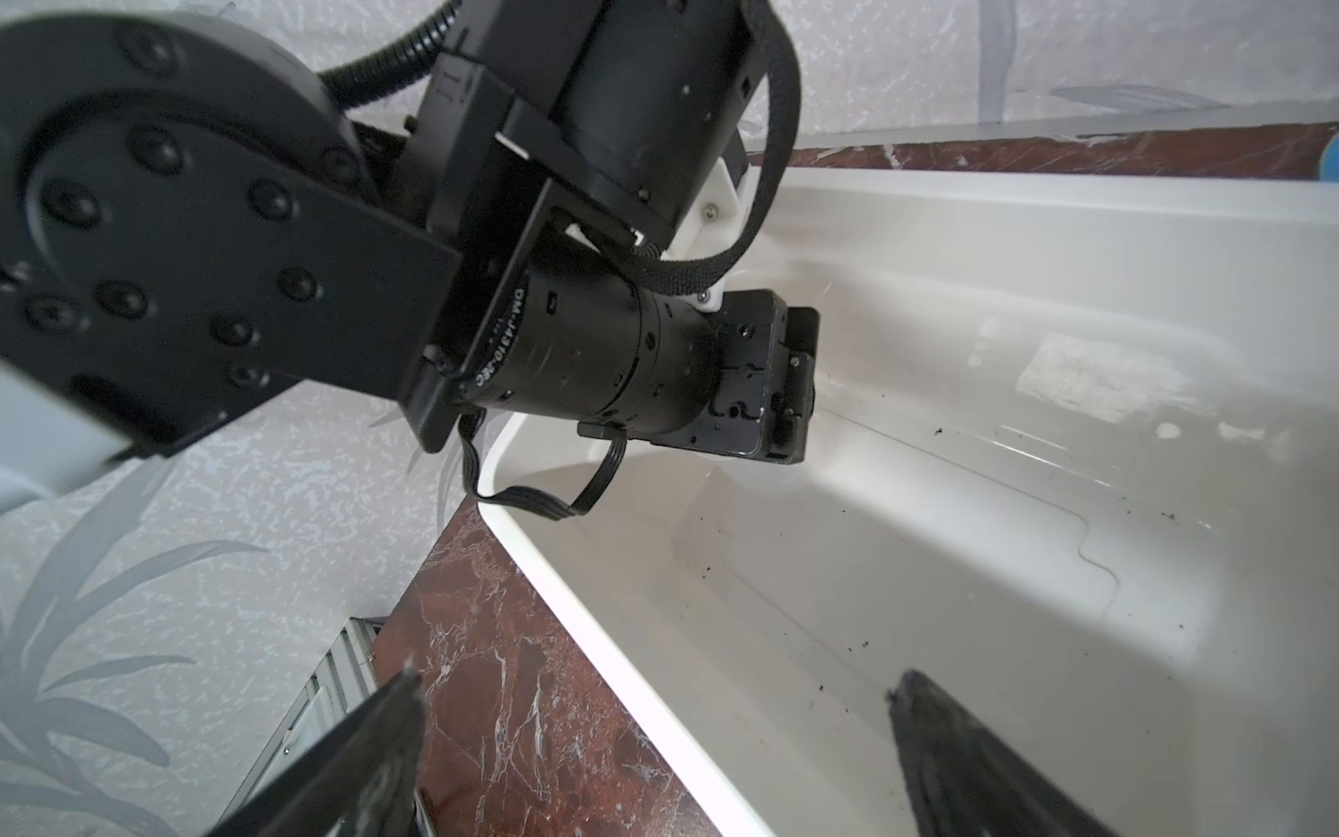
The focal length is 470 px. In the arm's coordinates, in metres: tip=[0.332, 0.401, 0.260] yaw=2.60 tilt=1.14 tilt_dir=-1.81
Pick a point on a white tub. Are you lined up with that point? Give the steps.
White tub: pixel (1053, 518)
Going straight down, the gripper lands at: (878, 730)
Gap right in the picture ≈ 0.117 m
Gap up in the picture ≈ 0.093 m
Picture right, in the arm's axes = (cos(yaw), sin(yaw)) = (cos(2.60), sin(2.60)) = (-0.857, 0.516)
Picture up, in the arm's axes = (-sin(yaw), cos(yaw)) = (-0.516, -0.857)
Move = gap right * picture right + gap up * picture up = 0.117 * (-0.857, 0.516) + 0.093 * (-0.516, -0.857) = (-0.148, -0.019) m
Target = tip + move = (0.332, 0.401) + (-0.148, -0.019) = (0.184, 0.382) m
Distance to move = sqrt((-0.148)^2 + (-0.019)^2) = 0.149 m
Lined up (within 0.02 m)? 0.149 >= 0.02, so no
